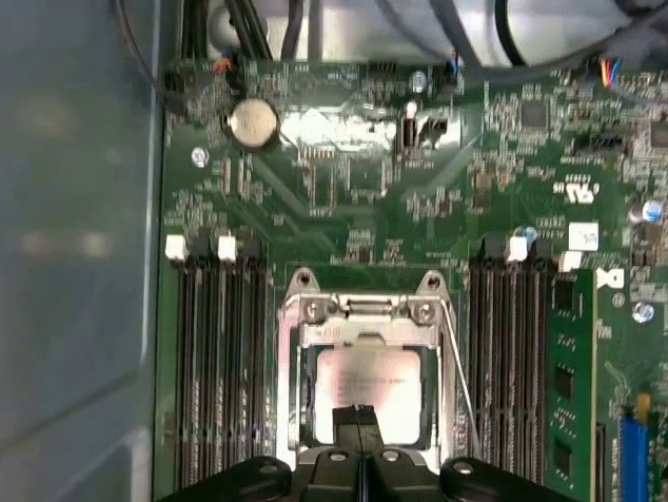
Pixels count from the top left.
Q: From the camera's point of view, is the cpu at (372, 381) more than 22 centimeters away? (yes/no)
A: no
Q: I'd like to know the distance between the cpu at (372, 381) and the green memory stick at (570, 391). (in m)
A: ~0.076 meters
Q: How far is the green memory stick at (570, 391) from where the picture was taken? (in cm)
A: ~15.9 centimeters
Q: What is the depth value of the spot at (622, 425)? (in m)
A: ~0.179 meters
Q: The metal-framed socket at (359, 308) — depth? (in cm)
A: ~17.5 centimeters
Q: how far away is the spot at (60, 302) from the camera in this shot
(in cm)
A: ~11.7 centimeters
